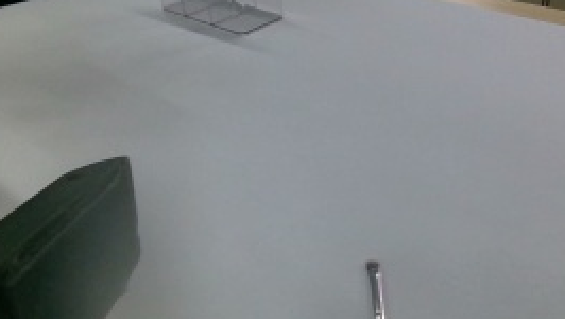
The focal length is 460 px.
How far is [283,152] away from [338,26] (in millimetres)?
198

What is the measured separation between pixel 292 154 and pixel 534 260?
0.455 ft

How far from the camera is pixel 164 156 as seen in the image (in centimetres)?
28.4

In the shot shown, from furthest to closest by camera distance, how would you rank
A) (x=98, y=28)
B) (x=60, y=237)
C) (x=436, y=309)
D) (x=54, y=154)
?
(x=98, y=28)
(x=54, y=154)
(x=436, y=309)
(x=60, y=237)

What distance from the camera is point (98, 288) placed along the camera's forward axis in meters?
0.077

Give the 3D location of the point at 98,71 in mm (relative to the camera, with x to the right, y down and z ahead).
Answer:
(-148, -72, 383)

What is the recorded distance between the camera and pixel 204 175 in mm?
265

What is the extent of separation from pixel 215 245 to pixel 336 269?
5.9 centimetres

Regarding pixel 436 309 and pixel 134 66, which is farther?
pixel 134 66

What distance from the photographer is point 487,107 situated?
0.296 m

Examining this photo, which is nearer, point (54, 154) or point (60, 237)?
point (60, 237)

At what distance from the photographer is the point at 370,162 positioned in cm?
26.1

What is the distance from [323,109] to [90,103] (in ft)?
0.558

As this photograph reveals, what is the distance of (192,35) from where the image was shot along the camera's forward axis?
0.433 metres

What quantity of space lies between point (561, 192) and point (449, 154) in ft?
0.201

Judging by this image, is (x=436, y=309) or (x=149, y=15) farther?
(x=149, y=15)

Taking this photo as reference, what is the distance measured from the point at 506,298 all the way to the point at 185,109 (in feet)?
0.760

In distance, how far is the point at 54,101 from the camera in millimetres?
350

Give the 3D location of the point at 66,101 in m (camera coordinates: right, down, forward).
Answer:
(-0.157, -0.043, 0.348)

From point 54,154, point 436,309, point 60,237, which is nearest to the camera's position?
point 60,237

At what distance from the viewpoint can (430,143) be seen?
0.884 feet

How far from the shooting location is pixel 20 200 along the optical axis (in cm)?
26.2

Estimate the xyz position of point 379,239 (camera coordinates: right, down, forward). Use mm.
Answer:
(45, 37, 215)
